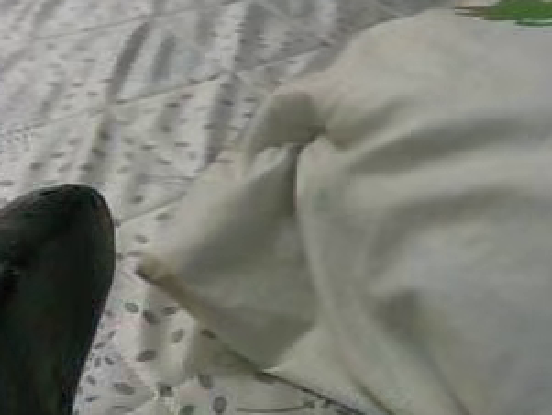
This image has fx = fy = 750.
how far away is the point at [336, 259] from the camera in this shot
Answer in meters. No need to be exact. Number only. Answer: 0.30
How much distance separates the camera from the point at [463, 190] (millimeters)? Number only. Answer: 270
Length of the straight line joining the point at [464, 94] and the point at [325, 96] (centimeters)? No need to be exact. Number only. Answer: 6
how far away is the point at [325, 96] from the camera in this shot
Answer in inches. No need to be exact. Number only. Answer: 12
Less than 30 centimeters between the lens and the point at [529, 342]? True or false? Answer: True.
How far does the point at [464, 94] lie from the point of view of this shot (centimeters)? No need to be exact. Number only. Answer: 28
